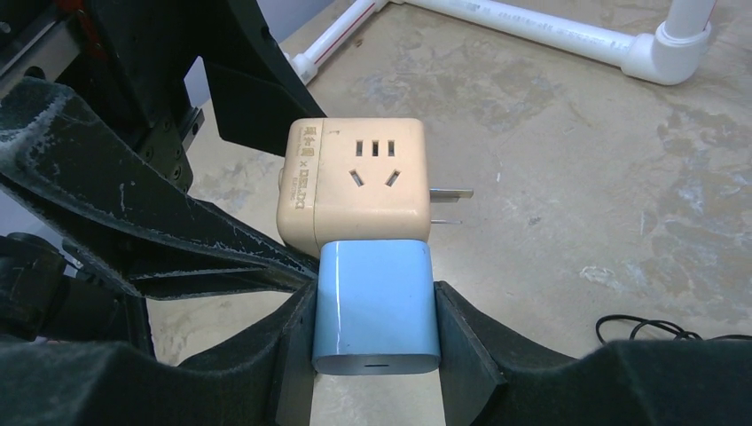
Query: Judging by the image, how wide do you think the beige cube socket is?
[A] 10.6 centimeters [B] 5.6 centimeters
Result: B
